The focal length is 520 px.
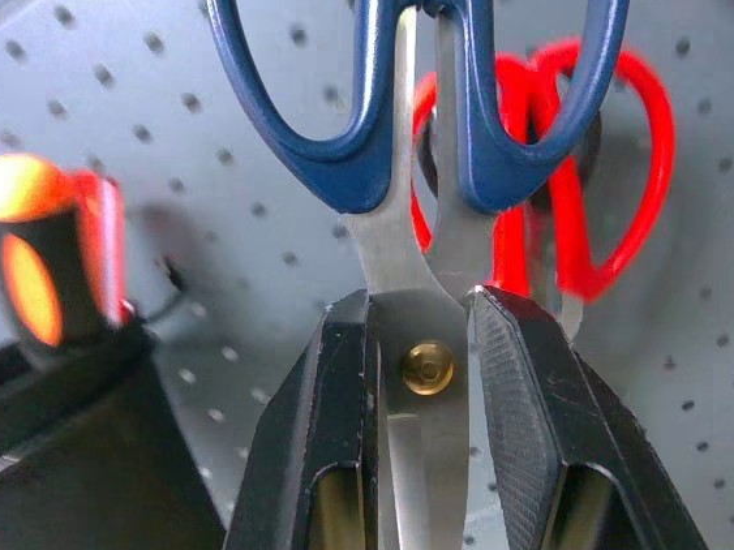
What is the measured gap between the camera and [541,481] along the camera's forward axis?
0.207 feet

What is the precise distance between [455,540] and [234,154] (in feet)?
0.563

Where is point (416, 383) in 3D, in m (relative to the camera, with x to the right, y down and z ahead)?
(0.010, 0.021, 0.101)

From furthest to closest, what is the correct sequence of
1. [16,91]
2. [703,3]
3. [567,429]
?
[16,91], [703,3], [567,429]

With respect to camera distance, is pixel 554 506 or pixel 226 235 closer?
pixel 554 506

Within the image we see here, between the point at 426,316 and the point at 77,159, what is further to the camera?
the point at 77,159

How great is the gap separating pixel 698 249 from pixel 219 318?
22.1cm

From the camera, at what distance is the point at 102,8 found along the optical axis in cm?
20.5

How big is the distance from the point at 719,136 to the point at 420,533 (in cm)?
19.9

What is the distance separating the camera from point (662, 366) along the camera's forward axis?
24.9cm

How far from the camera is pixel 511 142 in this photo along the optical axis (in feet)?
0.289

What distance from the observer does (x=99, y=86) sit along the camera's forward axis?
0.215m

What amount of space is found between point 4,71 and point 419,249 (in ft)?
0.715

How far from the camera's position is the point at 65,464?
16.7 cm

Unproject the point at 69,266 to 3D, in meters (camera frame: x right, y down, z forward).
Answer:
(-0.094, -0.003, 0.163)

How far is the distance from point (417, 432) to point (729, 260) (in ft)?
0.657

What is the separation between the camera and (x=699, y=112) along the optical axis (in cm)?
20.2

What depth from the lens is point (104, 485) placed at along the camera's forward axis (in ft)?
0.573

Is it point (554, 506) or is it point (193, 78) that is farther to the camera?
point (193, 78)

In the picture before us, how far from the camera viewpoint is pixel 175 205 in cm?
22.9

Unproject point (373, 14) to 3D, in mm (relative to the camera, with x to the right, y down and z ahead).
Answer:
(1, -44, 85)

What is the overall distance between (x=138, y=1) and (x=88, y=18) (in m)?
0.023

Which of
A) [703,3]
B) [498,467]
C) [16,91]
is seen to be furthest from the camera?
[16,91]
